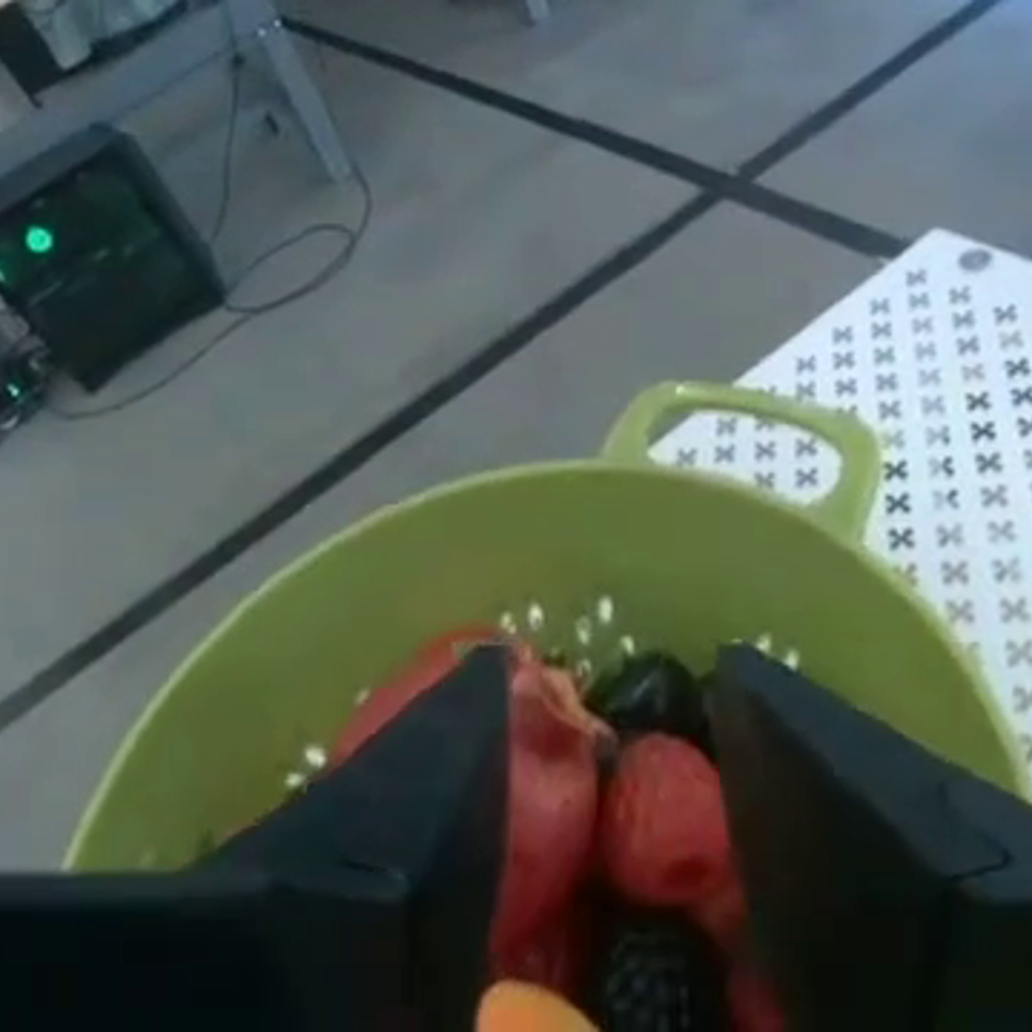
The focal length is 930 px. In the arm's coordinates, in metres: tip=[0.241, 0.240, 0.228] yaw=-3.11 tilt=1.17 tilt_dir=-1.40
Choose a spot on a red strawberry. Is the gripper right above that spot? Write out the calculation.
Red strawberry: pixel (666, 855)
Spot straight below the gripper: (696, 830)
Gap right in the picture ≈ -0.005 m
Gap up in the picture ≈ -0.003 m
Picture right, in the arm's axes = (cos(yaw), sin(yaw)) = (cos(-3.11), sin(-3.11)) = (-1.000, -0.032)
Picture up, in the arm's axes = (-sin(yaw), cos(yaw)) = (0.032, -1.000)
Move = gap right · picture right + gap up · picture up = -0.005 · (-1.000, -0.032) + (-0.003) · (0.032, -1.000) = (0.005, 0.003) m
Target = tip + move = (0.241, 0.240) + (0.005, 0.003) = (0.246, 0.243) m
Distance to move = √(0.005² + 0.003²) = 0.006 m
Lined up (within 0.02 m)? 0.006 < 0.02, so yes
